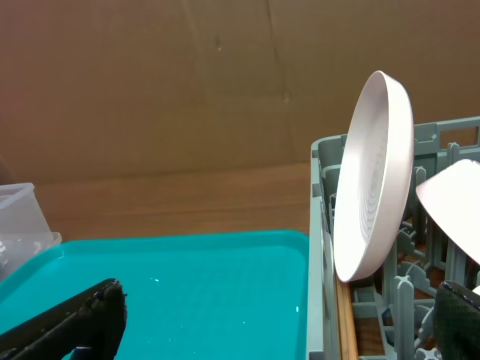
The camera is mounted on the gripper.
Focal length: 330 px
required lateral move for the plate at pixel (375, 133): Right
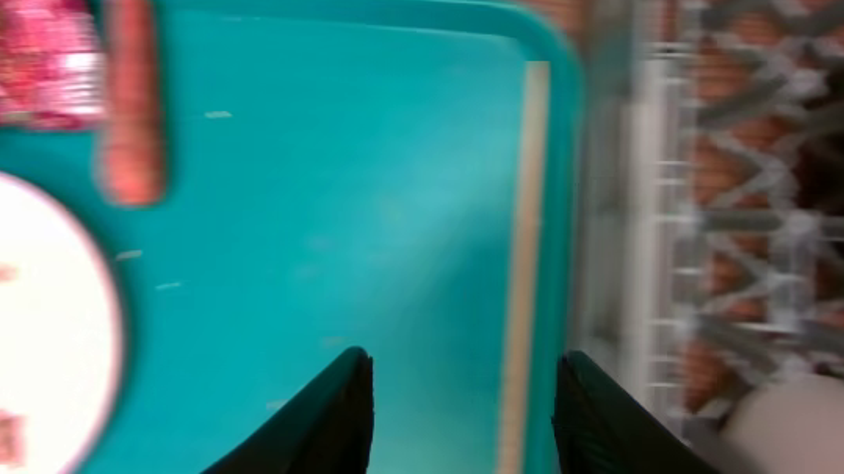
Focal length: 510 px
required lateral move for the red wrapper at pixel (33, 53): Left
